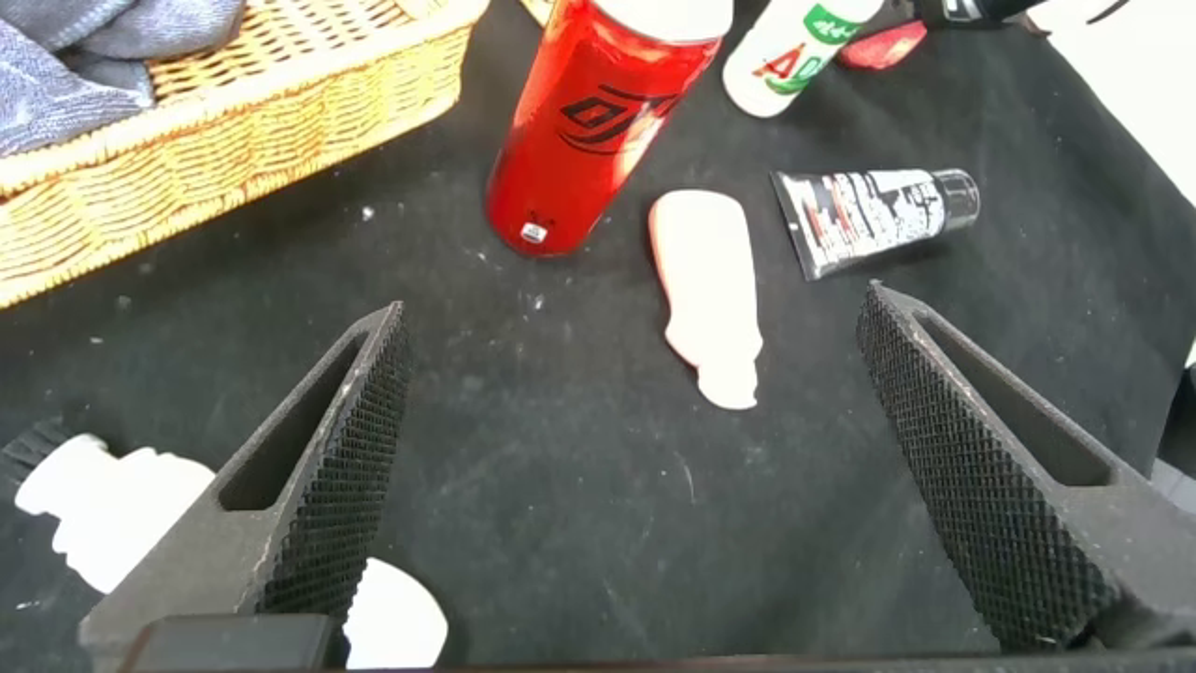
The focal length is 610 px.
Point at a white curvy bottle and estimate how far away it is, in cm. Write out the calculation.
Pixel: (696, 221)
Edge pixels: (693, 192), (725, 408)
Span in pixels = √((725 - 693)² + (408 - 192)²) = 218 px
Actual span ≈ 11.6 cm
Depth = focal length × actual span / span in pixels = 610 × 11.6 / 218 = 32.5 cm
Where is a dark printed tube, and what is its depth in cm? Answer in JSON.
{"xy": [856, 214], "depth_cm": 37.7}
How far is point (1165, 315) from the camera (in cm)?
50.1
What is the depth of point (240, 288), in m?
0.25
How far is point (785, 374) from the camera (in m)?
0.33
